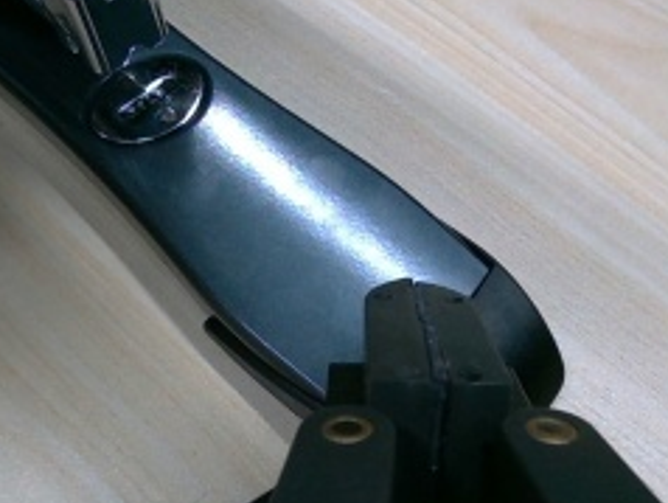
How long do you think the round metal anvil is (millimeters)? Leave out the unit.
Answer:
27
